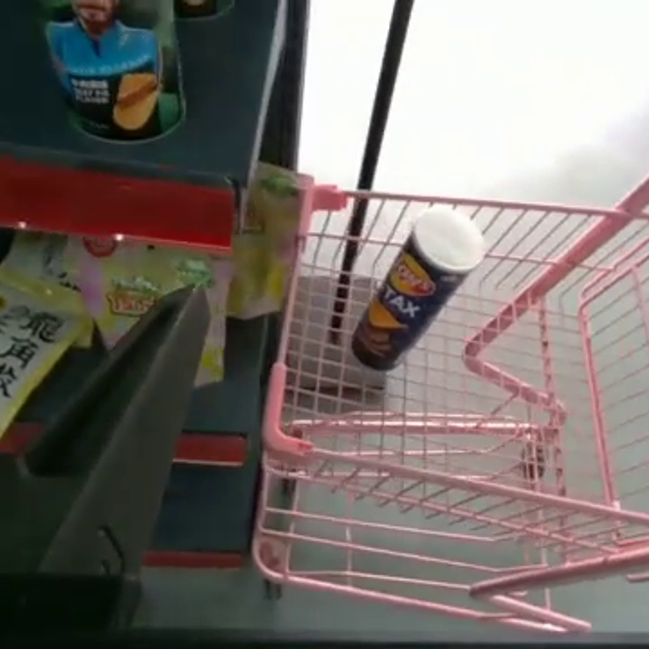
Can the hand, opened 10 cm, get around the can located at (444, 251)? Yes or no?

Yes

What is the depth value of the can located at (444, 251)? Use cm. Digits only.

51.9

